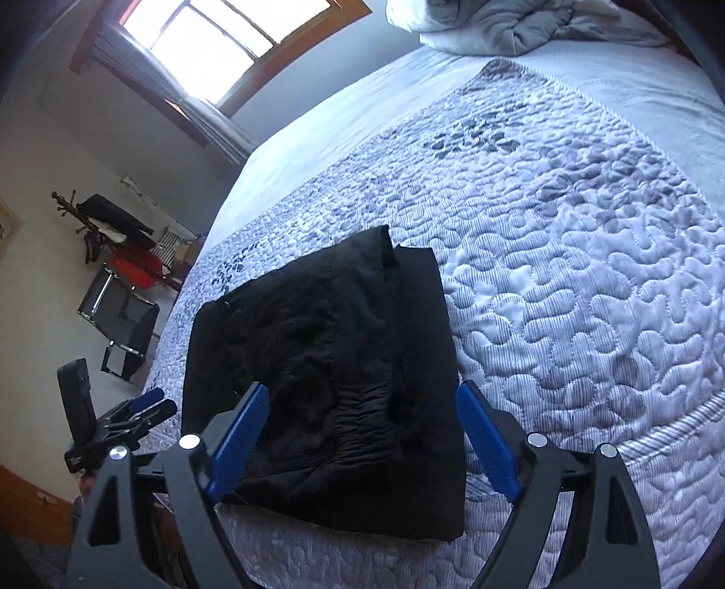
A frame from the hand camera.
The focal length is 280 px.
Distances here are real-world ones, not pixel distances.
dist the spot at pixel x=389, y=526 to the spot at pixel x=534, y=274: 201 mm.
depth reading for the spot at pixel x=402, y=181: 365 mm.
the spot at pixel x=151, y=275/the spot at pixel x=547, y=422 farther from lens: The spot at pixel x=151, y=275.
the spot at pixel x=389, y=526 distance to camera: 129 mm.
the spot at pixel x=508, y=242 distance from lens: 206 mm.
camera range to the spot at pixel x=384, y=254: 172 mm.
